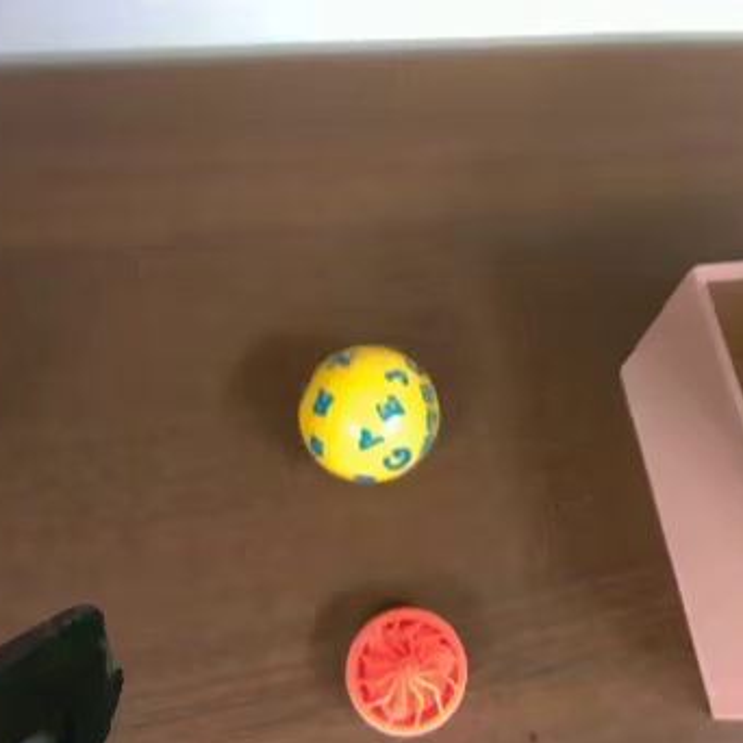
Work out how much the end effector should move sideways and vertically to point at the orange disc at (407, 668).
left by 2.1 centimetres, down by 16.3 centimetres
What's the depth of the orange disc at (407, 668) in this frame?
29.8 centimetres
